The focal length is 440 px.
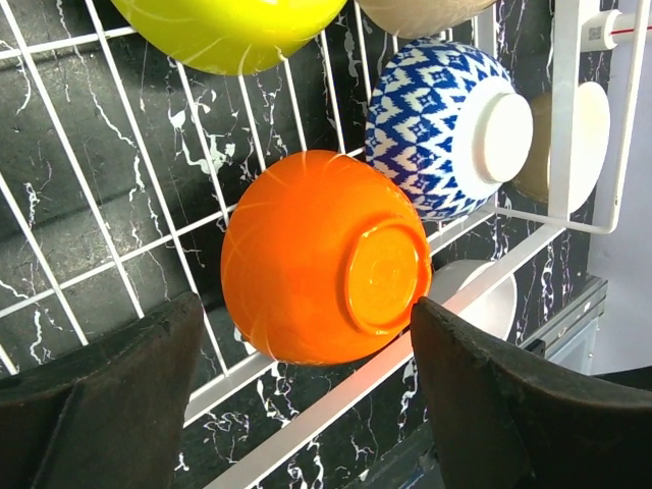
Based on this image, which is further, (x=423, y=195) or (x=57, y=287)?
(x=423, y=195)

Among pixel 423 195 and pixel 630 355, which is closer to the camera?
pixel 423 195

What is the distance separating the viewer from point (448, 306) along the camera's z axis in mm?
252

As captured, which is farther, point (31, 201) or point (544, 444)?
point (31, 201)

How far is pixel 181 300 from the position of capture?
0.428 ft

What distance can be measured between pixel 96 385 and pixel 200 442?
0.792 feet

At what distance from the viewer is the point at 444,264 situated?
0.416 metres

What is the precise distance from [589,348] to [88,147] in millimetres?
798

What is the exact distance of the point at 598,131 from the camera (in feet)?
1.407

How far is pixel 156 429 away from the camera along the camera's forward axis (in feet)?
0.341

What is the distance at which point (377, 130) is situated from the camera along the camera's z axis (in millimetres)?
249

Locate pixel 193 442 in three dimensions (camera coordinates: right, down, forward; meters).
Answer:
(-0.087, 0.130, 0.283)

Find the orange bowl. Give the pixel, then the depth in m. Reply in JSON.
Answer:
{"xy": [327, 260], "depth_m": 0.186}

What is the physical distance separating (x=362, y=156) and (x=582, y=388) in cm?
25.5

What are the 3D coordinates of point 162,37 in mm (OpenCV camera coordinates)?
(-62, -79, 165)

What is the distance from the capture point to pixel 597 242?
2.252 ft

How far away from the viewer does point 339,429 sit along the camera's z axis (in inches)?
14.80

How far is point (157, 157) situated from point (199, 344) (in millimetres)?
124
